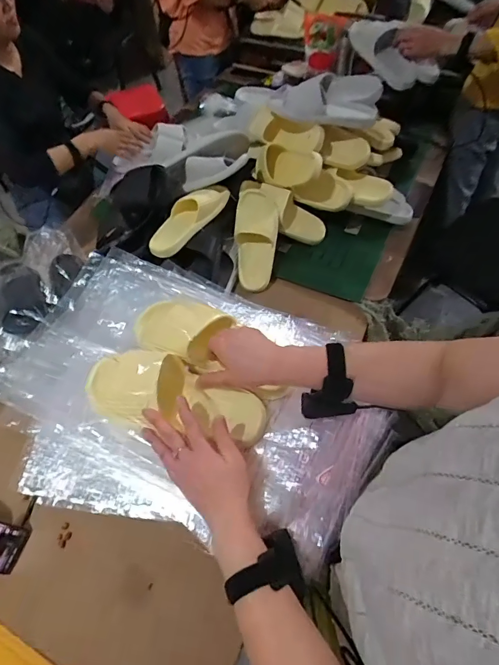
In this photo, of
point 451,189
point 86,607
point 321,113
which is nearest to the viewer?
point 86,607

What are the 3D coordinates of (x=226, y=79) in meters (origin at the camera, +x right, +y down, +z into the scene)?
(-0.111, -1.204, 1.824)

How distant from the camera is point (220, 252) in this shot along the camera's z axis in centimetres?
98.7

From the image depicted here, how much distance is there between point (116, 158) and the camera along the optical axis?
1.329 m

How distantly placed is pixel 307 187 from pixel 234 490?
0.832m

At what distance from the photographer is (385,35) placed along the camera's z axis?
1085 mm

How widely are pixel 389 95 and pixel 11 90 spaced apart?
1.195 m

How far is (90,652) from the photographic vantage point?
624mm

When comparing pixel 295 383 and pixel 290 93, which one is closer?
pixel 295 383

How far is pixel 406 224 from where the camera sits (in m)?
1.130

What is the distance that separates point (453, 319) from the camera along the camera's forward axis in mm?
1795

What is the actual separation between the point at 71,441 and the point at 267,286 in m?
0.624

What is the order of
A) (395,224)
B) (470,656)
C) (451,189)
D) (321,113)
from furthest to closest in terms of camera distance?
1. (451,189)
2. (395,224)
3. (321,113)
4. (470,656)

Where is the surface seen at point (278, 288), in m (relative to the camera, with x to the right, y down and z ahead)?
(0.076, -0.116, 1.006)

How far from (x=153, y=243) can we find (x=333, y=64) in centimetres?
127.6

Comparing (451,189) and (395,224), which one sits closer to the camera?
(395,224)

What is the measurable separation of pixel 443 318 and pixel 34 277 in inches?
66.38

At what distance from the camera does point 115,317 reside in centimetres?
66.3

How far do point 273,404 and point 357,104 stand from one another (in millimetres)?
877

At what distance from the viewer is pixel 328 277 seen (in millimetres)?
1082

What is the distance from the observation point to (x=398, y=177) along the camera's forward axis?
4.573 feet

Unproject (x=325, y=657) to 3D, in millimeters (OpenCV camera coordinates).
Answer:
(68, 294, 346)
